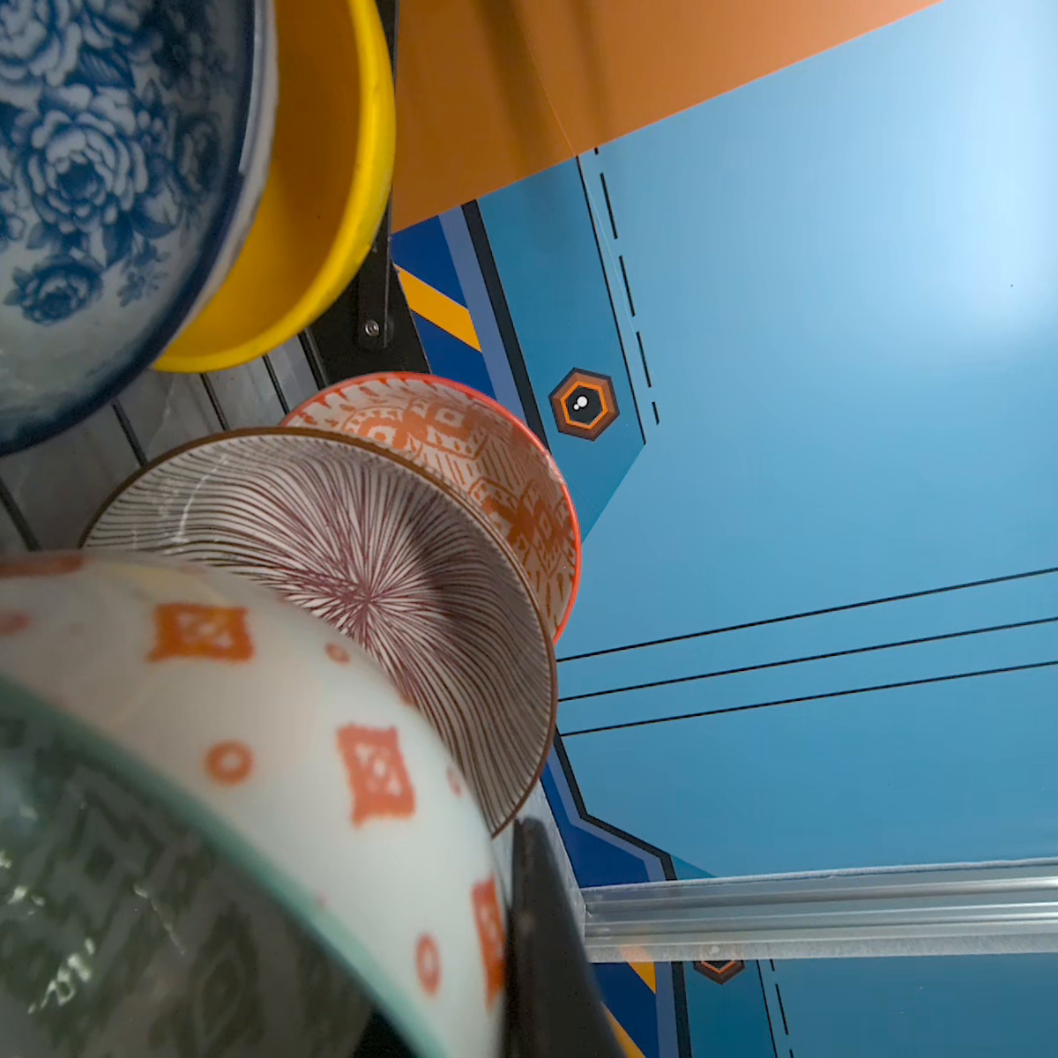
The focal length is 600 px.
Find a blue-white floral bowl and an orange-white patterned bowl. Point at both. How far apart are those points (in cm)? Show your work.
Blue-white floral bowl: at (1, 233), depth ~ 11.5 cm
Orange-white patterned bowl: at (435, 420), depth ~ 21.6 cm
Difference across the image ~ 7.5 cm
Depth difference = 21.6 - 11.5 = 10.1 cm
Distance = sqrt(difference across the image**2 + depth difference**2) = sqrt(7.5**2 + 10.1**2) = 12.6 cm
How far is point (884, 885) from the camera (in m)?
0.505
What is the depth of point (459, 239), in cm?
37.5
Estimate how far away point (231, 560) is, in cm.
16.2
